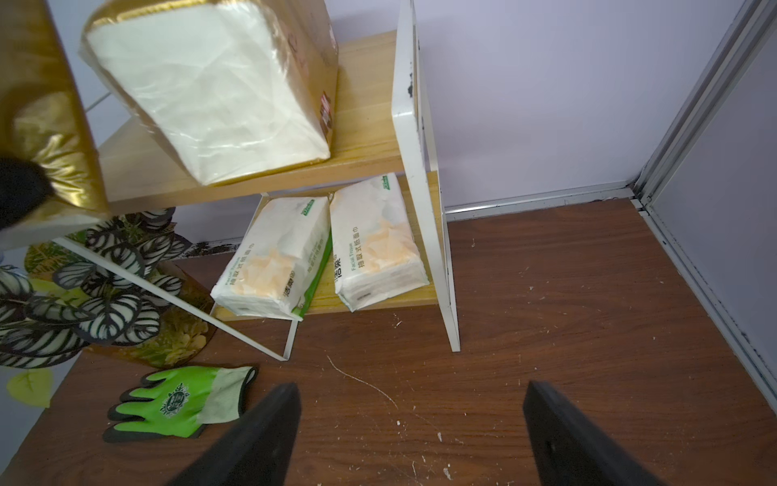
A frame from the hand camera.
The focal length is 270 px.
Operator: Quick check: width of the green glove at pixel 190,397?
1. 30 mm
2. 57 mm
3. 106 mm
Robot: 3.
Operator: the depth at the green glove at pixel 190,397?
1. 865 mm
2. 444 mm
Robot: 2.
